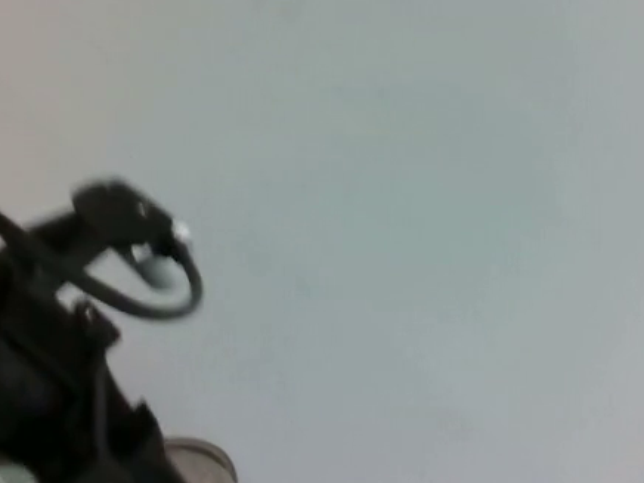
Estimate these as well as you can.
Query: Depth to the spot at (x=423, y=70), please. In centimetres, please. Leave out the unit.
Result: 62.5
Query: At what distance from the camera does the spot at (x=466, y=3) appear in centimetres? Leave out the unit.
Result: 60.7
Query: The spot at (x=466, y=3) from the spot at (x=533, y=468), distance in centimetres? Leave out the unit.
Result: 31.7
Query: Would the spot at (x=533, y=468) be more than 100 cm from the camera in this shot?
Result: no
Query: Find the depth of the spot at (x=257, y=482). In centimetres, please. Leave out the unit.
Result: 72.1
